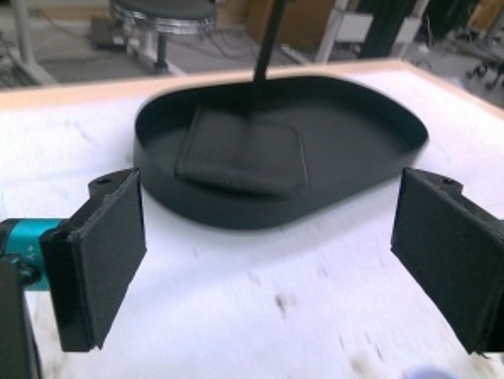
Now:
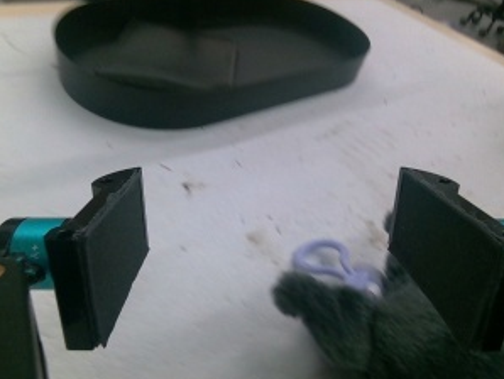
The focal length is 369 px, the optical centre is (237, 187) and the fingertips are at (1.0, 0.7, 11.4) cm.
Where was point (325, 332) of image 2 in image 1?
out of view
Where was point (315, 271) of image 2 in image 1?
out of view
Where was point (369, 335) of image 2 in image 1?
out of view
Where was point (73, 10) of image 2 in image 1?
[151, 102]
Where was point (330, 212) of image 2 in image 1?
[426, 330]
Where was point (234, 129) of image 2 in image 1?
[312, 230]
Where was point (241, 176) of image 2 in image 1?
[329, 288]
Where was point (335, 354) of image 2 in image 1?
out of view
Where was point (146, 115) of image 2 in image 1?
[225, 217]
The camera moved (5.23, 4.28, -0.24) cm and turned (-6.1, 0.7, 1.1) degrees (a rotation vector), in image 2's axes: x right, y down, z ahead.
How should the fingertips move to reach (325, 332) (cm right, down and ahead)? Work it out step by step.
Match in image 1: out of view, so can't triangulate
Depth ≈ 14.9 cm
Right of the camera = (x − centre x) × depth ÷ focal length = (325 − 237) × 14.9 ÷ 369 = 3.6 cm
Down from the camera = (y − centre y) × depth ÷ focal length = (332 − 187) × 14.9 ÷ 369 = 5.9 cm
From the fingertips = (right, down, depth) − fingertips = (3.6, 5.9, 14.9) − (1.0, 0.7, 11.4) = (2.6, 5.2, 3.5) cm
Between the fingers? no
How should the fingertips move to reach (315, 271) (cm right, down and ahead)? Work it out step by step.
Match in image 1: out of view, so can't triangulate
Depth ≈ 19.3 cm
Right of the camera = (x − centre x) × depth ÷ focal length = (315 − 237) × 19.3 ÷ 369 = 4.1 cm
Down from the camera = (y − centre y) × depth ÷ focal length = (271 − 187) × 19.3 ÷ 369 = 4.4 cm
From the fingertips = (right, down, depth) − fingertips = (4.1, 4.4, 19.3) − (1.0, 0.7, 11.4) = (3.1, 3.7, 7.9) cm
Between the fingers? no
